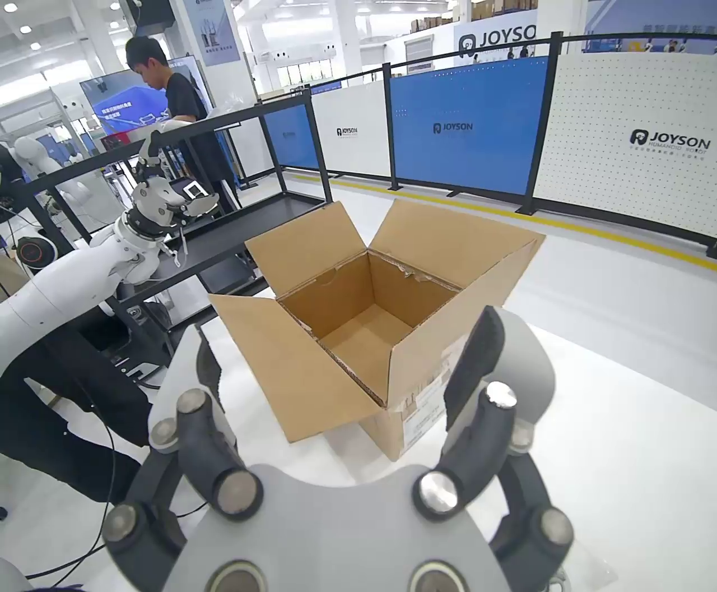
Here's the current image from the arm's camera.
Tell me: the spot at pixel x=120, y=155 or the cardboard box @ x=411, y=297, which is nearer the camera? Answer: It's the cardboard box @ x=411, y=297.
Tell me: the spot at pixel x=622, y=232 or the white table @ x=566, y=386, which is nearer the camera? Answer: It's the white table @ x=566, y=386.
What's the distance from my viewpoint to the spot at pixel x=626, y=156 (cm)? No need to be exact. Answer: Around 152 centimeters.
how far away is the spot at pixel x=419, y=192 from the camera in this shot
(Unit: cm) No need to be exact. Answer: It's 278 centimeters away.
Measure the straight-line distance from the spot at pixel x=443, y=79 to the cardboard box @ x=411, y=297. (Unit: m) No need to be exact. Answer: Approximately 2.44 meters.
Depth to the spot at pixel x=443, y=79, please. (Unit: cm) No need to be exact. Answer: I'd say 208 centimeters.
